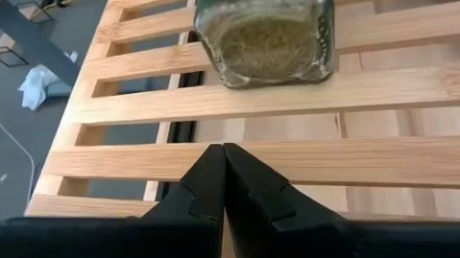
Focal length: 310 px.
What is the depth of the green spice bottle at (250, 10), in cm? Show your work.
Actual size ≈ 4.0 cm
Edge pixels: (197, 10), (332, 10)
Size in the image = 332 - 197 = 135 px
Distance from the camera = focal length · actual size / size in the image = 310 · 4.0 / 135 = 9.2 cm
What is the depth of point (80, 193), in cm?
14.1
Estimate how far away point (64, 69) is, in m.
1.48
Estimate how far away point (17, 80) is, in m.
2.05
